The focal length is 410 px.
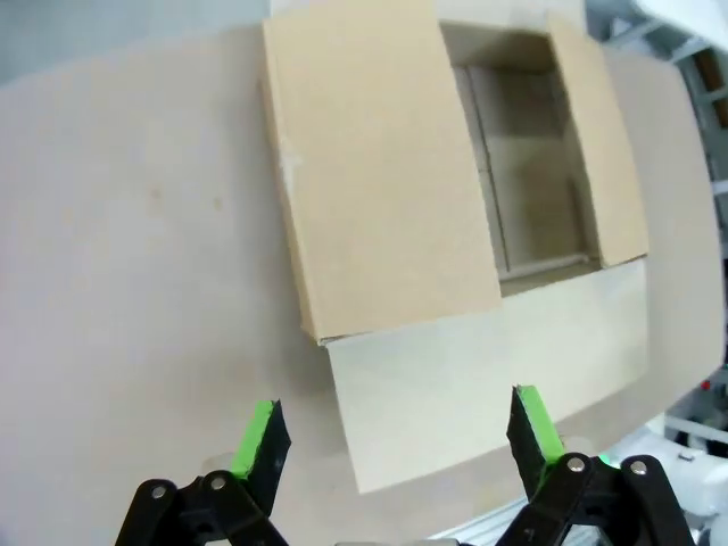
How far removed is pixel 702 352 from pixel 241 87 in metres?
0.84

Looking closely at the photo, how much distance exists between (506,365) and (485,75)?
33.4 cm

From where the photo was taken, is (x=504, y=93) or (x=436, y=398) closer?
(x=436, y=398)

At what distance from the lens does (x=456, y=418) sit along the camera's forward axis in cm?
31.8

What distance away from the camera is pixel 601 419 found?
504 millimetres

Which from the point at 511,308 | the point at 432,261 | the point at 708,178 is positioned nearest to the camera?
the point at 432,261

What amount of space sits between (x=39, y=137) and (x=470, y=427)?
0.49 m

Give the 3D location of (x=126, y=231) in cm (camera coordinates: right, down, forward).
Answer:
(-22.6, -5.7, 32.9)

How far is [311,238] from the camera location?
271 mm

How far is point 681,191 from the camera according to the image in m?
0.56

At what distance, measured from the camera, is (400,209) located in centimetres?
26.7

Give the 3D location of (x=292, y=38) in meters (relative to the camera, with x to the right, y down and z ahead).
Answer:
(-0.060, -0.191, 0.263)

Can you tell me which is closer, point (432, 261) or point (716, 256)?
point (432, 261)

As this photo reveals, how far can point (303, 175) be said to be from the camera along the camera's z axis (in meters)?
0.27

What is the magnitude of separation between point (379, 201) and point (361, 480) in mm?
213

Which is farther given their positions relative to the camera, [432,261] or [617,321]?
[617,321]

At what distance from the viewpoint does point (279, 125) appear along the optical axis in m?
0.27

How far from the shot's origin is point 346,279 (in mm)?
270

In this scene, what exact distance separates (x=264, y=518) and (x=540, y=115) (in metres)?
0.52

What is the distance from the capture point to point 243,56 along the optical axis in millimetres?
355

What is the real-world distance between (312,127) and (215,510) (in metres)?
0.25

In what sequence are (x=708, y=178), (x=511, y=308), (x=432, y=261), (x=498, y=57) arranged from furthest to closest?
(x=708, y=178) → (x=498, y=57) → (x=511, y=308) → (x=432, y=261)

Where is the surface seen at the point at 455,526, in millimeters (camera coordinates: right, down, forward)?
(101, 283, 441)
